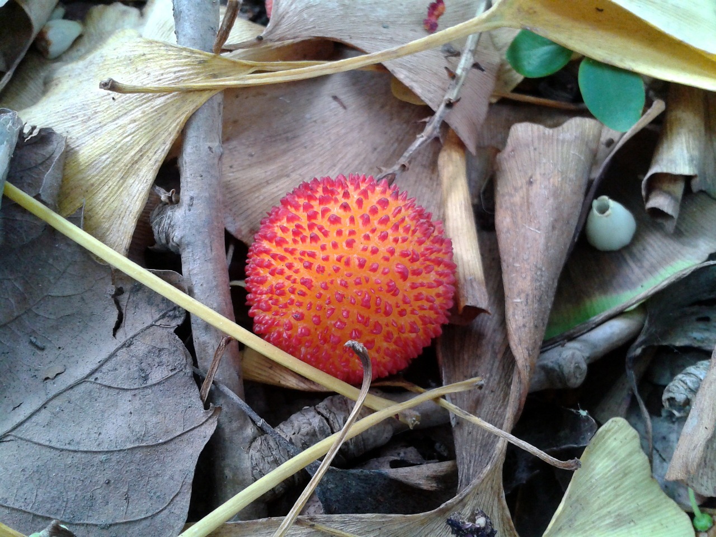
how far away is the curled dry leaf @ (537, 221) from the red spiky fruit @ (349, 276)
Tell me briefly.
Roughly 2.4 cm.
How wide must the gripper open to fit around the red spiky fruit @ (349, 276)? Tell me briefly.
2.2 cm
